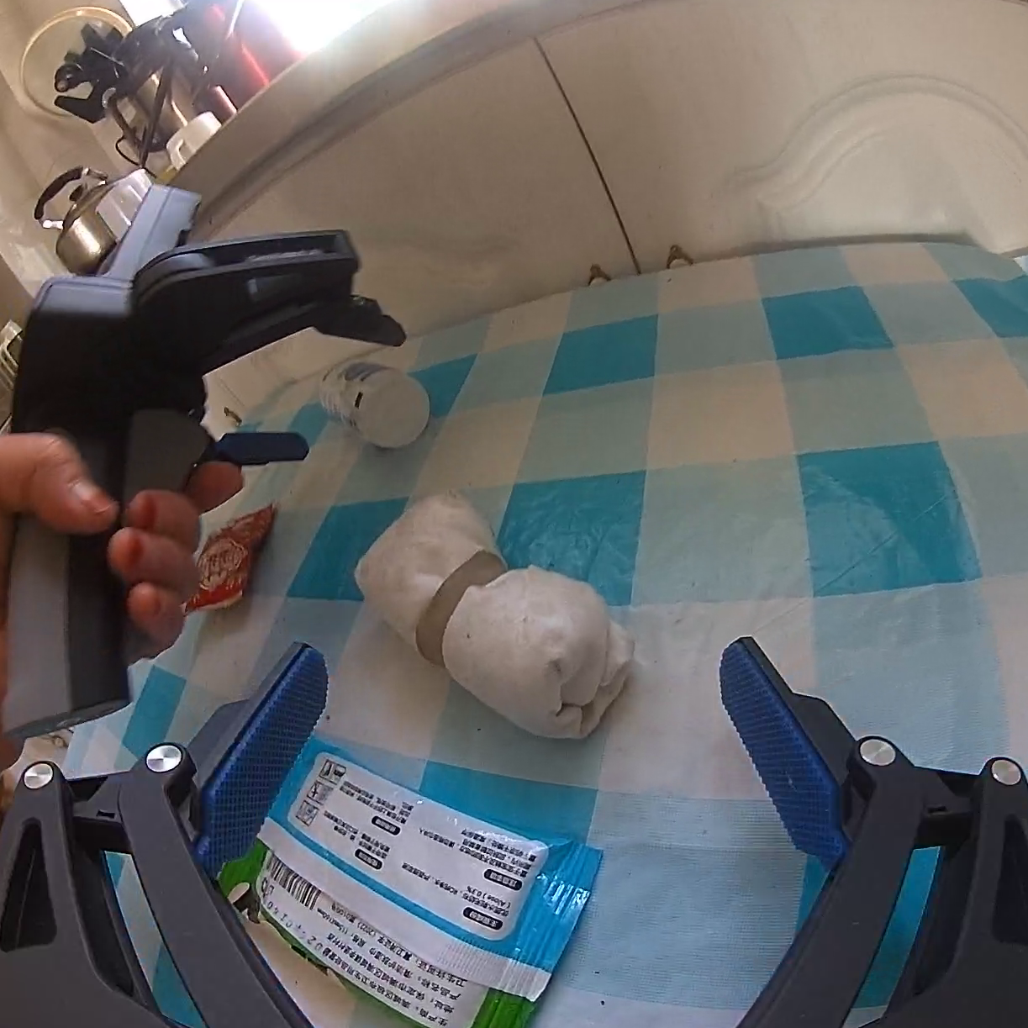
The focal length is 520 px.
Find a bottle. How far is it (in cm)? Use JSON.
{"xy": [377, 403], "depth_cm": 24.4}
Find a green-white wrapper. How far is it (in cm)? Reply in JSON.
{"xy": [398, 883], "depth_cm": 10.9}
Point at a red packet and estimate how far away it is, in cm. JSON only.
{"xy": [226, 559], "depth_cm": 24.8}
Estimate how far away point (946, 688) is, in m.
0.094
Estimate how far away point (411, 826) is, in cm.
12.2
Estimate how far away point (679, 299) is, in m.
0.256
